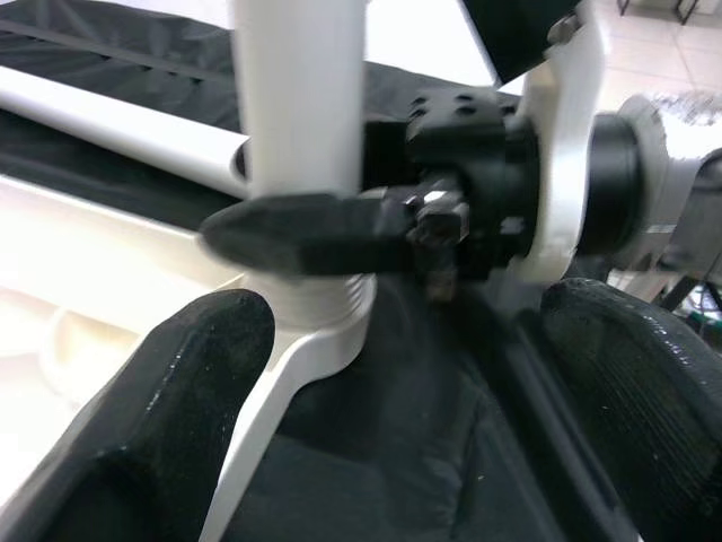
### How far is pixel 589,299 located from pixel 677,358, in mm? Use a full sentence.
The distance of pixel 589,299 from pixel 677,358 is about 21 millimeters.

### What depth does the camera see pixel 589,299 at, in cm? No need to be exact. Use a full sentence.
Along the camera's viewing axis, pixel 589,299 is 8 centimeters out.

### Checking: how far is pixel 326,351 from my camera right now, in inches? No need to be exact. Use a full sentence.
The range from the camera to pixel 326,351 is 8 inches.

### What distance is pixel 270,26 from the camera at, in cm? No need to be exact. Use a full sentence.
The z-distance from the camera to pixel 270,26 is 13 centimeters.

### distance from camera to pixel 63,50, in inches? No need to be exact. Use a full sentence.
Pixel 63,50 appears at a camera distance of 15 inches.

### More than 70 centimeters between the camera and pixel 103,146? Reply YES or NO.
NO

